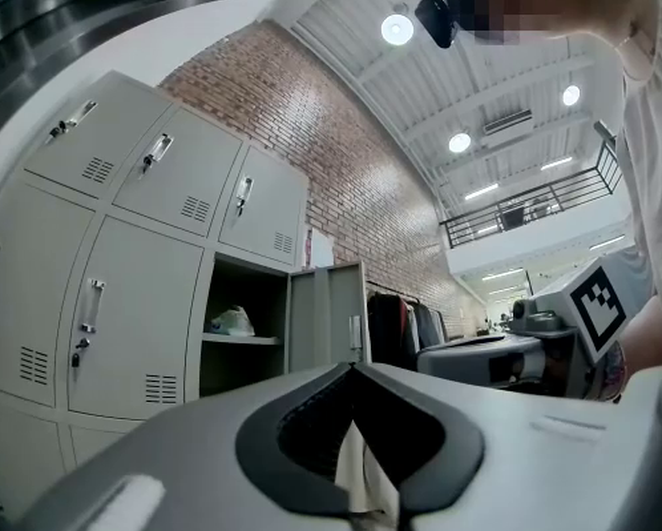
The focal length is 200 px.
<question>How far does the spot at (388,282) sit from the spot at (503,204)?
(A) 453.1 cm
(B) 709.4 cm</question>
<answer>(A) 453.1 cm</answer>
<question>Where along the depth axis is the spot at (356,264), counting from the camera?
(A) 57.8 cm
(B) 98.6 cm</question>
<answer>(A) 57.8 cm</answer>
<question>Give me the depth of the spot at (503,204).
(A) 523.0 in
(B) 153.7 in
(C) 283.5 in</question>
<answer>(B) 153.7 in</answer>
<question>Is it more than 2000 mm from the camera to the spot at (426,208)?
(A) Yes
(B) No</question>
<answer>(A) Yes</answer>
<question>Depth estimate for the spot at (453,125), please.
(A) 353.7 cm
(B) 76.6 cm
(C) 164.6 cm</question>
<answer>(A) 353.7 cm</answer>
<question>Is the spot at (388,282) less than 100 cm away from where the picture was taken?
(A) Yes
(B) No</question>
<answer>(B) No</answer>
